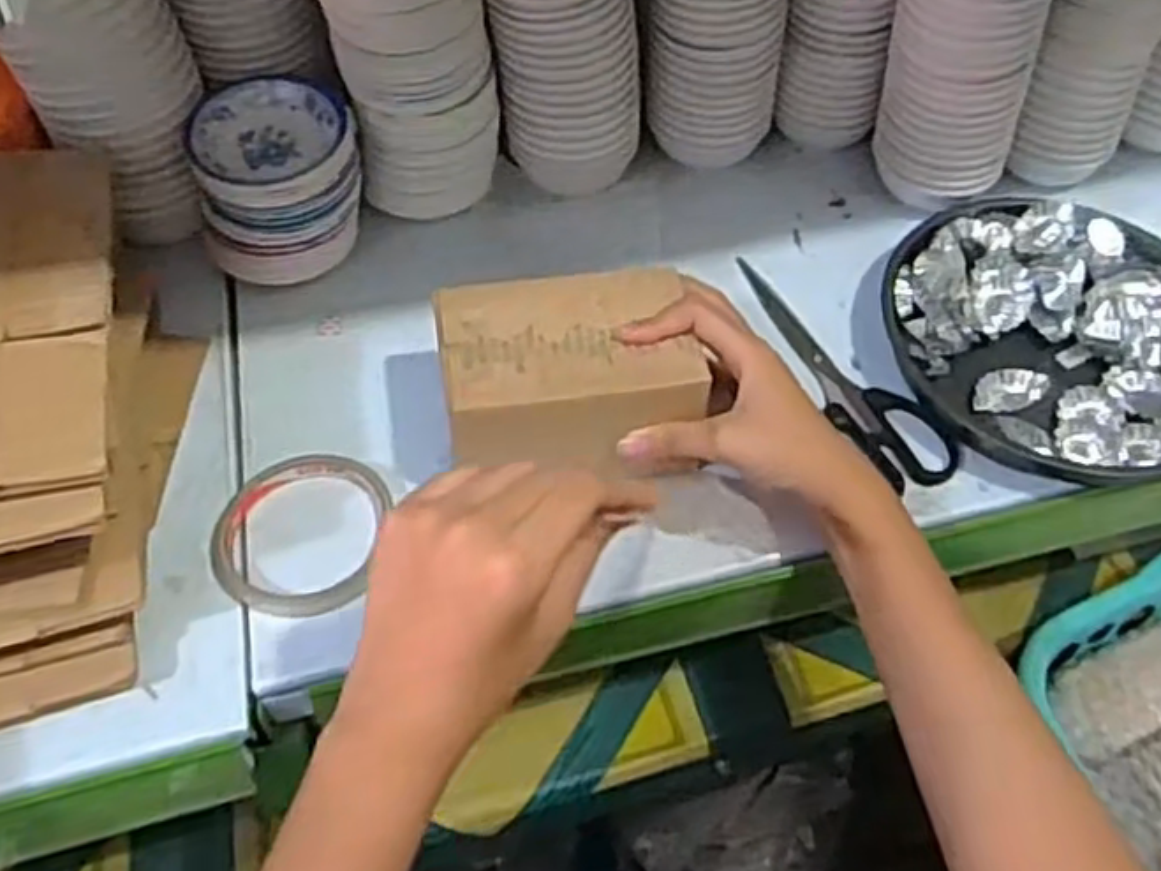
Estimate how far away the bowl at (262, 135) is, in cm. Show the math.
Opposite edges: (187, 145), (356, 145)
True size ≈ 9.8 cm
Size in pixels = 356 - 187 = 169 px
Focal length ≈ 1090 px
Depth = focal length × true size / size in pixels = 1090 × 9.8 / 169 = 63.2 cm
